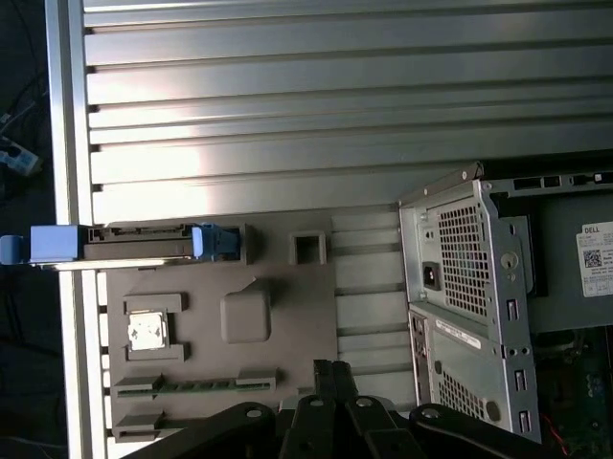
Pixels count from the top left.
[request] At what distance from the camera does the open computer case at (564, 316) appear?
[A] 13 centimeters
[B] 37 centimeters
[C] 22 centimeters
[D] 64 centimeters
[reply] C
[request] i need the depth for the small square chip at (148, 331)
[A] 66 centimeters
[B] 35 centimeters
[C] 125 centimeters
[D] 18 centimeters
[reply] B
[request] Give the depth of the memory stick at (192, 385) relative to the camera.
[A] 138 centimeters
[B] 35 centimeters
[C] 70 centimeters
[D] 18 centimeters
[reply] B
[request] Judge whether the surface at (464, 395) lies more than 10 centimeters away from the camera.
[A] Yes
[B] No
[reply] A
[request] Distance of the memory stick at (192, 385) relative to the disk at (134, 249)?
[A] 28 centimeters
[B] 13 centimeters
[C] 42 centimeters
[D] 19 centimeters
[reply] D
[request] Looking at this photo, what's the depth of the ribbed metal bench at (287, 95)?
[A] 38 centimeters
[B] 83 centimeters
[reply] A
